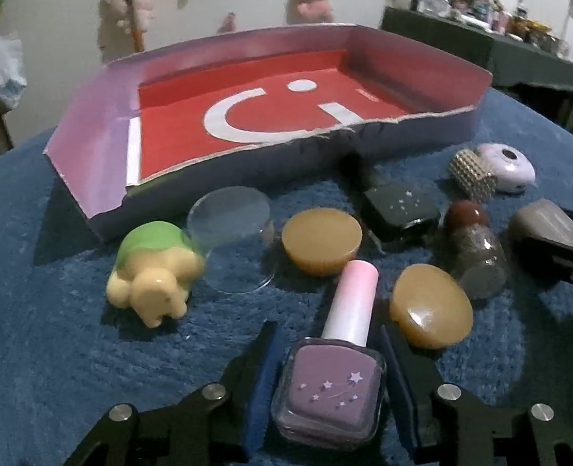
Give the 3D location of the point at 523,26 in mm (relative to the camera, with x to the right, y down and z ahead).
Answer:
(1243, -1189, 1115)

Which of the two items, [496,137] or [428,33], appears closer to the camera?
[496,137]

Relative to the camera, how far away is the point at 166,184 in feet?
0.503

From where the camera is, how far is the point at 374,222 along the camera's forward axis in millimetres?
158

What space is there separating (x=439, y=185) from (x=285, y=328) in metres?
0.144

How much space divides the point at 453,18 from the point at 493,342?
168.2 cm

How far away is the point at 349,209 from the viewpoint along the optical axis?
0.182 metres

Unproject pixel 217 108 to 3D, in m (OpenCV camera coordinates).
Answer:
(-0.072, -0.125, 0.299)

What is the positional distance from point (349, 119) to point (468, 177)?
12.7cm

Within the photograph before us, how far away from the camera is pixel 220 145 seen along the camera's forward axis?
0.243m

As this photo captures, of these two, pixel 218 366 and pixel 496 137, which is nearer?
pixel 218 366

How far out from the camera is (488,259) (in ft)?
0.387

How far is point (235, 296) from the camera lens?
5.64 inches

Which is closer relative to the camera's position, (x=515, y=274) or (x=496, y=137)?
(x=515, y=274)

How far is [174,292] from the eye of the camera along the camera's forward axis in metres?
0.120

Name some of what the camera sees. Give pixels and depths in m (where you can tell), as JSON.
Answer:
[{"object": "clear disc", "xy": [230, 216]}, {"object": "purple nail polish bottle", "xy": [329, 391], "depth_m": 0.090}, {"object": "red-floored box", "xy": [435, 74], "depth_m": 0.264}, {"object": "blue desk", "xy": [22, 343]}]

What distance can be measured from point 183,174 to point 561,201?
273mm

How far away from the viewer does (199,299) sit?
0.469 ft
